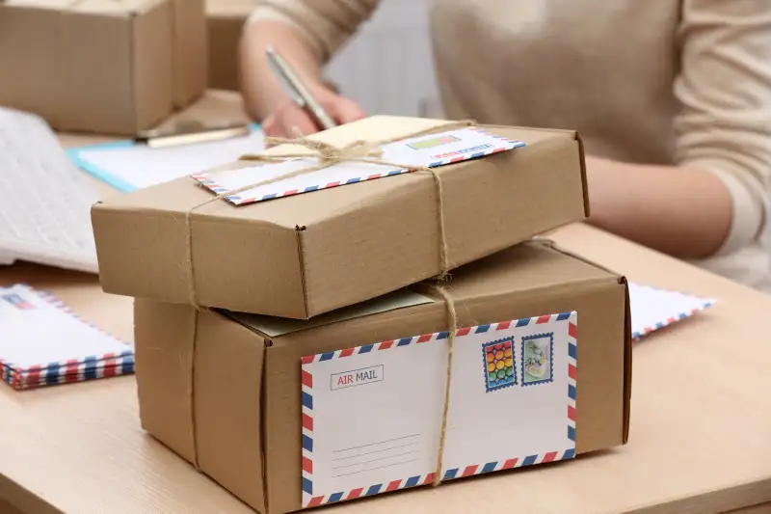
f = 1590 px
Of the two, the white envelope seen at (408, 407) and the surface at (646, 305), which one is farther back?
=> the surface at (646, 305)
So is the surface at (556, 423) further from the camera than 2.5 m, would you say? Answer yes or no.
=> no
How far off is the surface at (247, 251) from whoever took this picture (m)?
=> 1.076 m
How far does the surface at (139, 216) lie from the point of view of this shot (m)?
=> 1.129 m
So how far is the surface at (247, 251) from the white envelope seen at (408, 407) (m)?
=> 0.165 m
